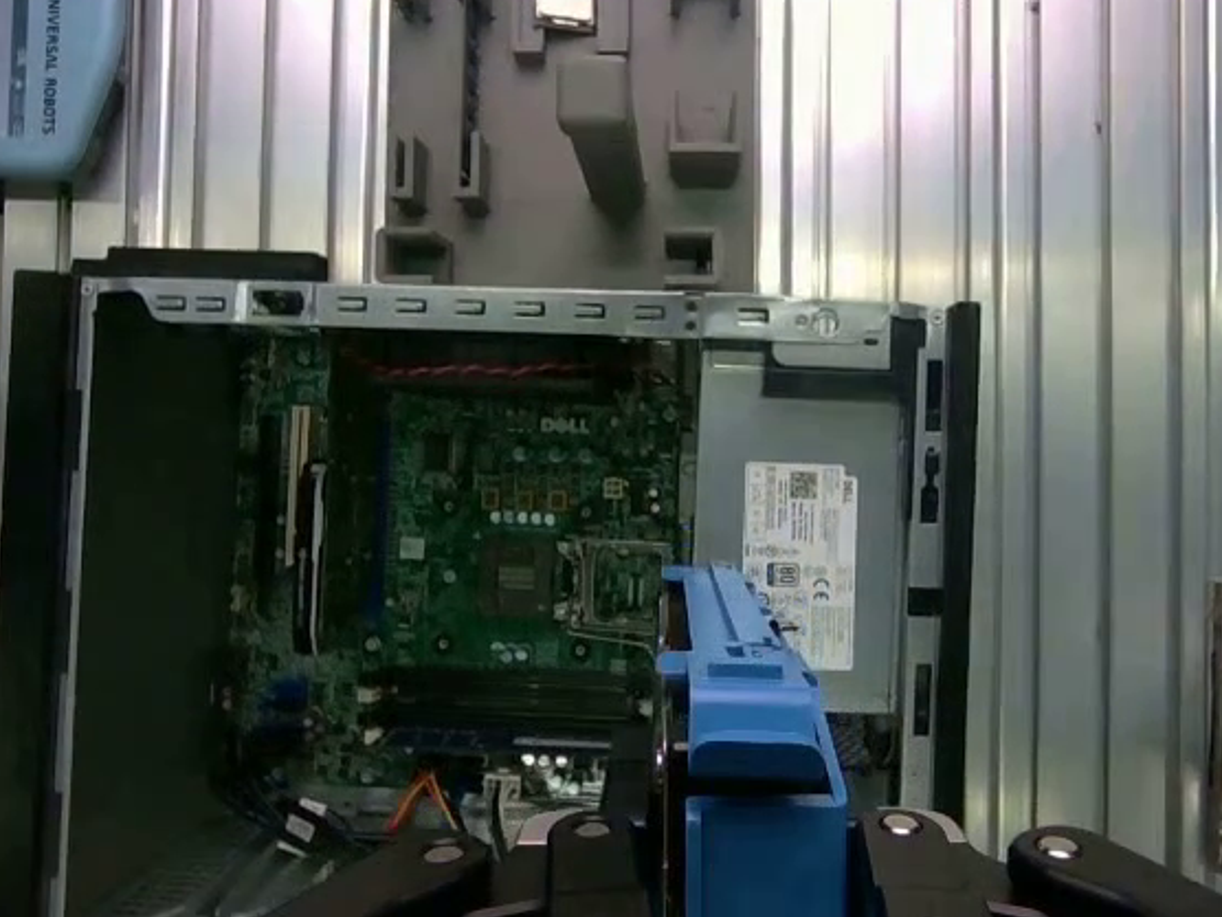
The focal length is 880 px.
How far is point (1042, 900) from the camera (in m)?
0.106
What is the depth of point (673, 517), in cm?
47.0
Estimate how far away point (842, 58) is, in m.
0.498
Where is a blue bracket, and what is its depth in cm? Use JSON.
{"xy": [763, 808], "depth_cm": 11.7}
